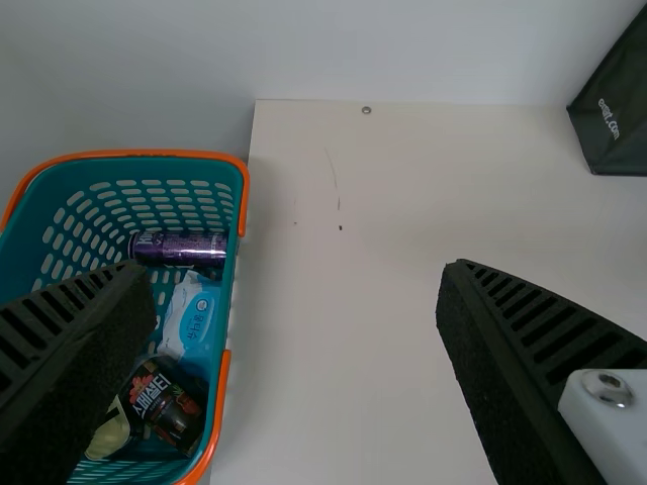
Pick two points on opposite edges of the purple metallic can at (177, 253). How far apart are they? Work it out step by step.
True size ≈ 4.7 cm
Opposite edges: (177, 265), (178, 234)
Size in pixels = √((178 − 177)² + (265 − 234)²) = 31 px
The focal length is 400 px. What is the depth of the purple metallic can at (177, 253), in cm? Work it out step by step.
Distance = focal length × true size ÷ size in pixels = 400 × 4.7 ÷ 31 = 60.6 cm
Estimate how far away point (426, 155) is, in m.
0.559
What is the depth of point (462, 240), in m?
0.496
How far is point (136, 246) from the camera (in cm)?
58.1
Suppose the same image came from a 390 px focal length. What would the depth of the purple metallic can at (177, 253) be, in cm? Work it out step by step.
Distance = focal length × true size ÷ size in pixels = 390 × 4.7 ÷ 31 = 59.1 cm
